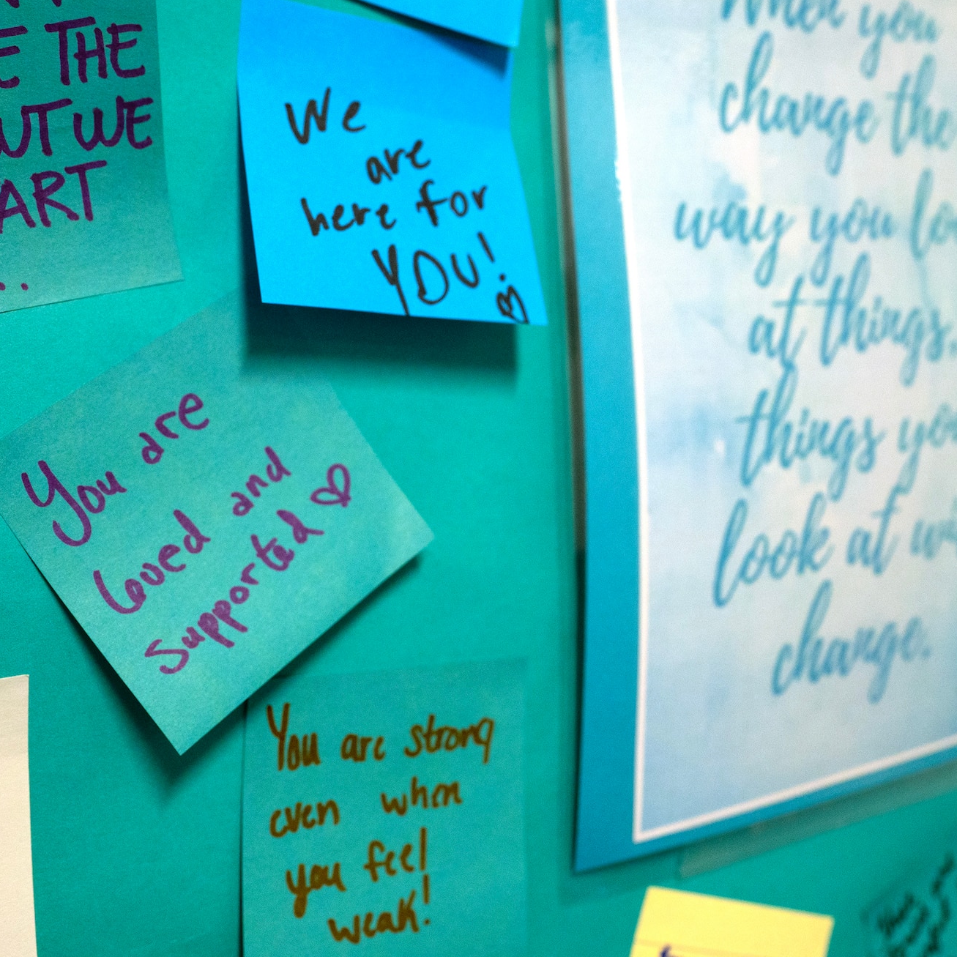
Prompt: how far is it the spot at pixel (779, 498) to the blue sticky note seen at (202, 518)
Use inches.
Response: 6.3

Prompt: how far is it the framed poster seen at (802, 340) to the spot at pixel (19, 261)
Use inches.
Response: 8.2

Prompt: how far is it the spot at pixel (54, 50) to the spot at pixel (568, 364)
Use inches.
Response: 5.7

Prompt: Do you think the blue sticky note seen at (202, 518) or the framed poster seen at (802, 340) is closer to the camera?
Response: blue sticky note

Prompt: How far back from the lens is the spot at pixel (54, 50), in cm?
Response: 27.8

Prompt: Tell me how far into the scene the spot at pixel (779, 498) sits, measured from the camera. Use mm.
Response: 365

